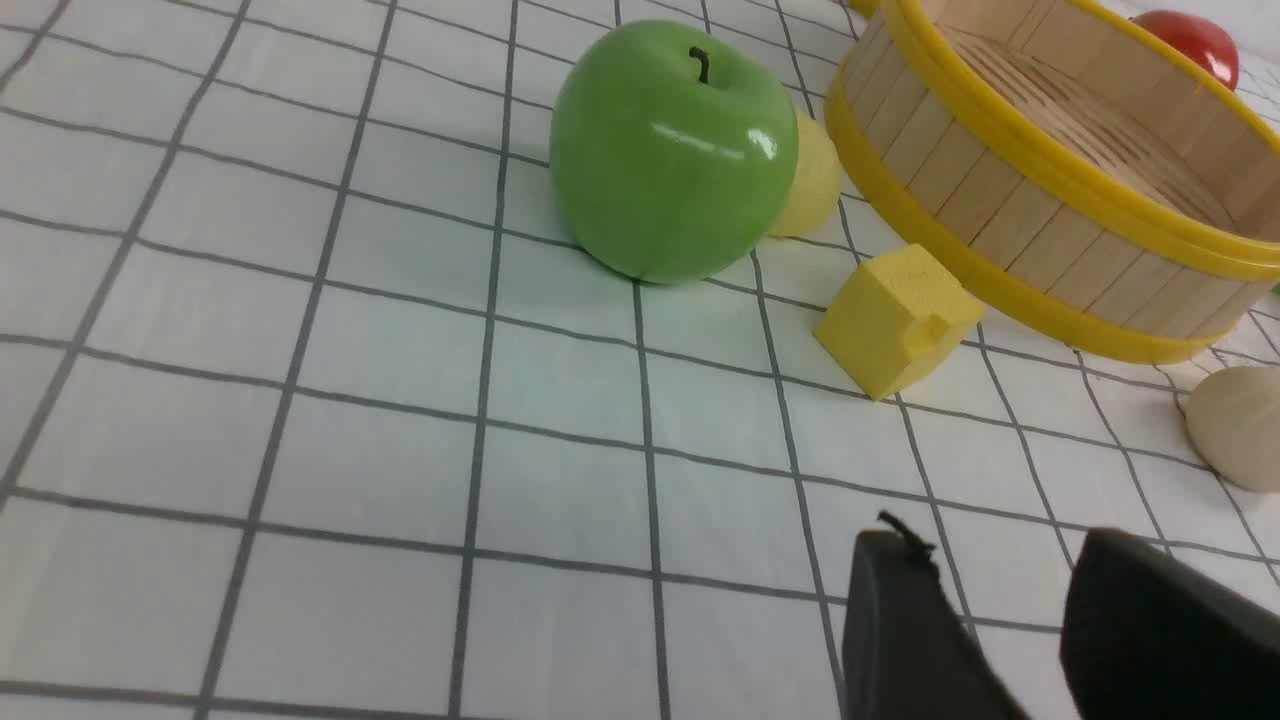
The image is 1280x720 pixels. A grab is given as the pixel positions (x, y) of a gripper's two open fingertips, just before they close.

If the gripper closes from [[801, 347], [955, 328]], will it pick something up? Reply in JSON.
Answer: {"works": true}

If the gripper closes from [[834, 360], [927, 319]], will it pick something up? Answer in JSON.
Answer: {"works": true}

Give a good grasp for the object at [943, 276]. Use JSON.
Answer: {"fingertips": [[801, 260], [976, 425]]}

